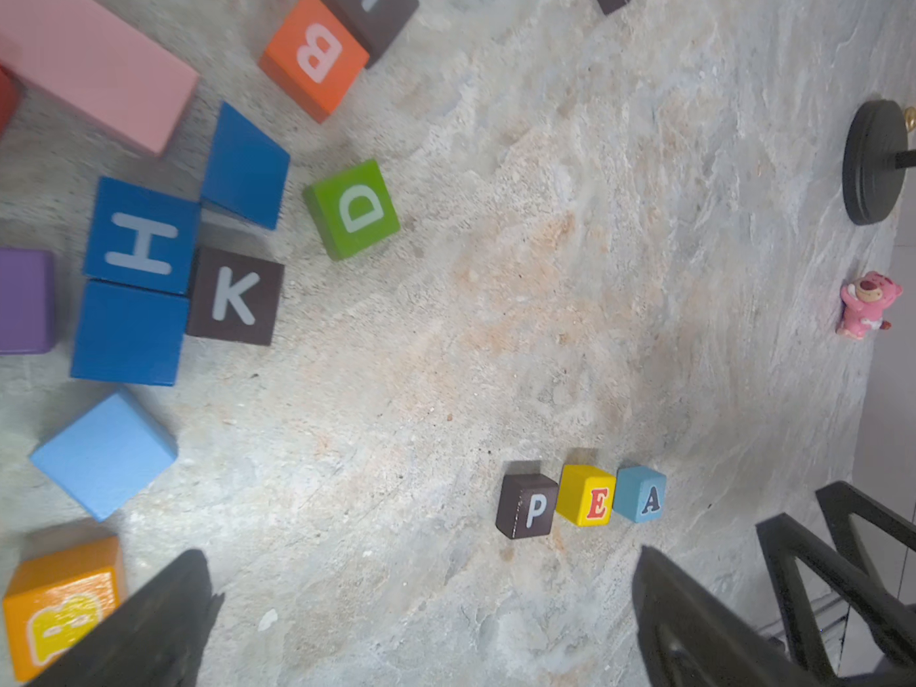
Q: In the photo, is the green block located at <348, 201> further right or further left than the blue block located at <112, 450>?
A: right
Q: To be placed on the blue block located at <112, 450>, does the green block located at <348, 201> have to go down or up in the frame?
A: down
